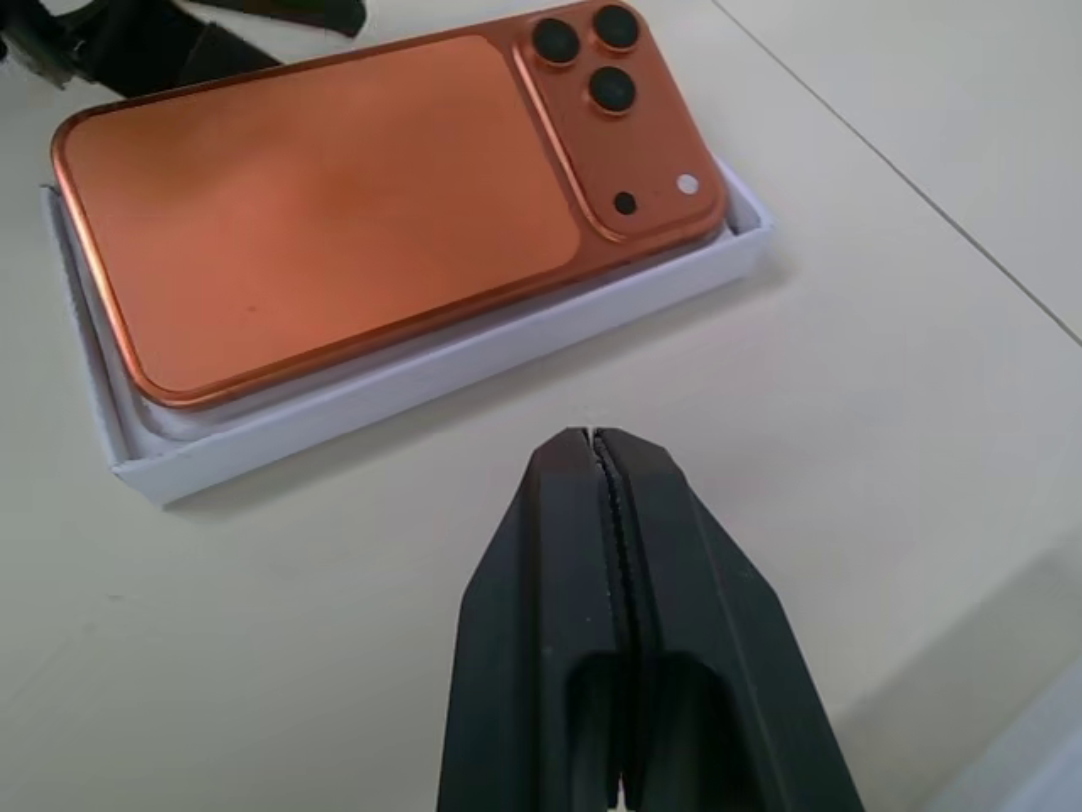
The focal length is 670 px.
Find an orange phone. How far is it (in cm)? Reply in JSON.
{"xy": [479, 126], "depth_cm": 18.0}
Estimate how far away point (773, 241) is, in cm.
22.4
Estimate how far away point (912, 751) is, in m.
0.150
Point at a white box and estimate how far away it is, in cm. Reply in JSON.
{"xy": [166, 452], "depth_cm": 15.3}
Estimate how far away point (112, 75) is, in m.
0.179
